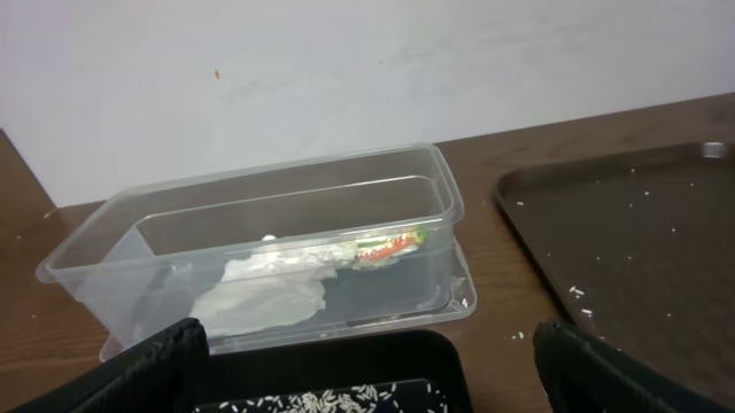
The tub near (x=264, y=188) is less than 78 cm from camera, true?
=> yes
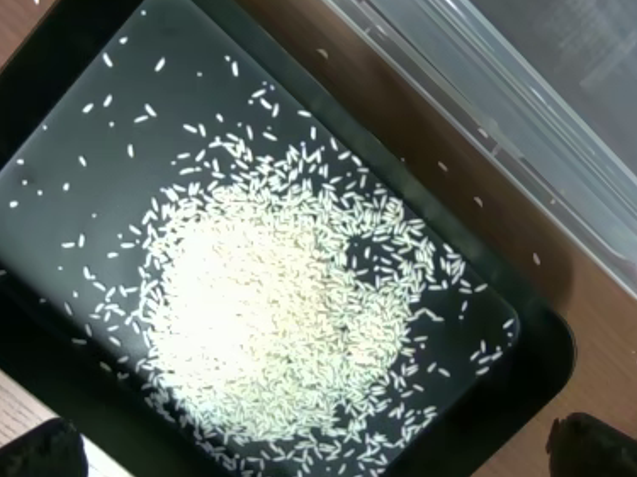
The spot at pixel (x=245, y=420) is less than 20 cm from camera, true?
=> no
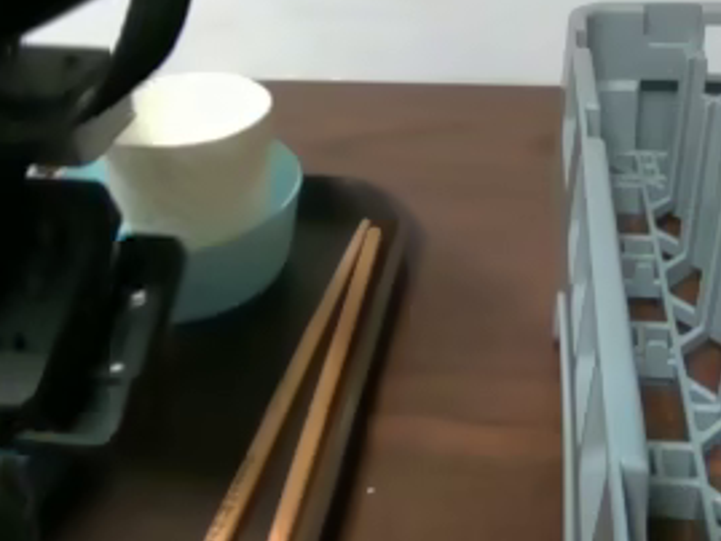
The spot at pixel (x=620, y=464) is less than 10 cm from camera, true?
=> no
